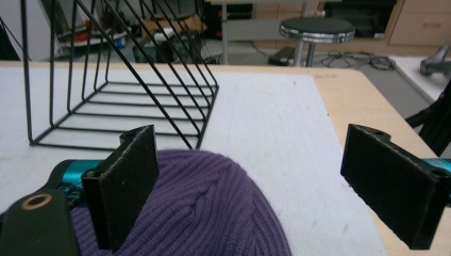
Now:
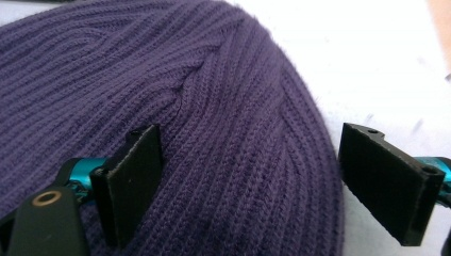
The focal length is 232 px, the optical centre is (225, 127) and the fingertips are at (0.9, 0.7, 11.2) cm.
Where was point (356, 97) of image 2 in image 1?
[304, 210]
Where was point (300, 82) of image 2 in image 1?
[265, 200]
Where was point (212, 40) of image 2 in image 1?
[213, 176]
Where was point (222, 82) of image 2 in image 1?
[219, 201]
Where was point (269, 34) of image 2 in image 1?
[246, 173]
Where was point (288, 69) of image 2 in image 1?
[258, 193]
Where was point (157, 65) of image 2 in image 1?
[182, 191]
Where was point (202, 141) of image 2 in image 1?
[209, 238]
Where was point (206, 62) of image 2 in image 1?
[210, 189]
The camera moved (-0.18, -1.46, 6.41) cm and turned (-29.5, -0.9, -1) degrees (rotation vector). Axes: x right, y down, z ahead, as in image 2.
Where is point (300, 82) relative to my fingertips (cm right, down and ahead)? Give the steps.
In image 1: (265, 200)
Lens distortion: small
Corrected for the turn = (265, 200) rotated by (29.5, 0.9, 1) degrees = (268, 78)
Disparity in x = 268 − 300 = -32 px
Pixels from centre = 268 − 225 = 43 px
Depth = (focal length × move right − pixels from centre × move ahead) / disparity = (232 × (-0.18) − 43 × 6.41) / (-32) = (-41.76 − 275.63) / (-32) = -317.39 / (-32) = 9.9 cm
Right of the camera = (x − centre x) × depth / focal length = (300 − 225) × 9.9 / 232 = 3.2 cm
Down from the camera = (y − centre y) × depth / focal length = (82 − 127) × 9.9 / 232 = -1.9 cm
From the fingertips = (right, down, depth) − fingertips = (3.2, -1.9, 9.9) − (0.9, 0.7, 11.2) = (2.3, -2.6, -1.3) cm
Between the fingers? no
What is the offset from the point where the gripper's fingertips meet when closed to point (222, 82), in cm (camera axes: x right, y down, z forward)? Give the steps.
In image 1: (219, 201)
Lens distortion: small
Corrected for the turn = (219, 201) rotated by (29.5, 0.9, 1) degrees = (223, 78)
Disparity in y = 78 − 82 = -4 px, too small to triangulate
Depth ≈ 10.2 cm
Right of the camera = (x − centre x) × depth / focal length = (222 − 225) × 10.2 / 232 = -0.1 cm
Down from the camera = (y − centre y) × depth / focal length = (82 − 127) × 10.2 / 232 = -2.0 cm
From the fingertips = (right, down, depth) − fingertips = (-0.1, -2.0, 10.2) − (0.9, 0.7, 11.2) = (-1.0, -2.7, -1.0) cm
Between the fingers? no
